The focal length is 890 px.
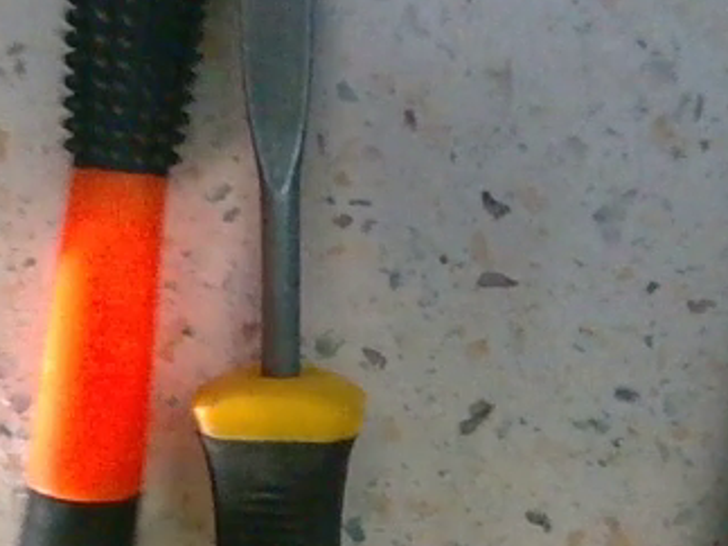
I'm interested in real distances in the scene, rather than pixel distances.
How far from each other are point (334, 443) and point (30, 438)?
37mm

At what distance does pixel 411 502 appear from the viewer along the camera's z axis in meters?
0.09

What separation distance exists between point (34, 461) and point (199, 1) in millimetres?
48

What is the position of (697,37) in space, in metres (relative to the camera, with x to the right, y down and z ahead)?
(0.032, -0.022, 0.088)

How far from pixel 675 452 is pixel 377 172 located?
41 mm

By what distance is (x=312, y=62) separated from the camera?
3.42 inches

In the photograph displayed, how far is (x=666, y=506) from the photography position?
0.09 meters

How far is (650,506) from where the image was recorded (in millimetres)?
93

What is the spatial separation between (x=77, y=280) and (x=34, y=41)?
28mm

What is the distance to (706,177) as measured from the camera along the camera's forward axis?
8.9cm

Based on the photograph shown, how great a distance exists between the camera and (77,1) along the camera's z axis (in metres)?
0.08

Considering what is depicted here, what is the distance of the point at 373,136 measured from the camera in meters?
0.09

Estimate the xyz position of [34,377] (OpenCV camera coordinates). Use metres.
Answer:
(-0.037, 0.012, 0.094)

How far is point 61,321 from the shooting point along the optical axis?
83 millimetres

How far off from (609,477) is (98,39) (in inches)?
2.63

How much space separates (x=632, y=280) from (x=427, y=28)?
0.03 m

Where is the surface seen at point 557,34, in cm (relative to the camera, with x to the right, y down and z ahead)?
(1.9, -2.3, 8.9)

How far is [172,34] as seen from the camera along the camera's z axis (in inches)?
3.26
